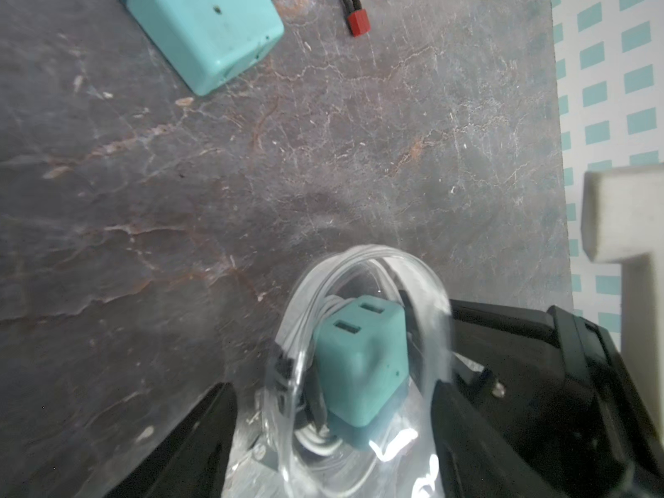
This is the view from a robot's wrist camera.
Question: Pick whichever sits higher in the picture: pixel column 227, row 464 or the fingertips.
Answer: the fingertips

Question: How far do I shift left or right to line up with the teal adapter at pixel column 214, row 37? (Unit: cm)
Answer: left by 3.8 cm

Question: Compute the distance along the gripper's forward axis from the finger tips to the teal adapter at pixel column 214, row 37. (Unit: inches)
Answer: 1.9 in

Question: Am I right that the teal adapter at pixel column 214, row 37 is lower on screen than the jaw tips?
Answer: no

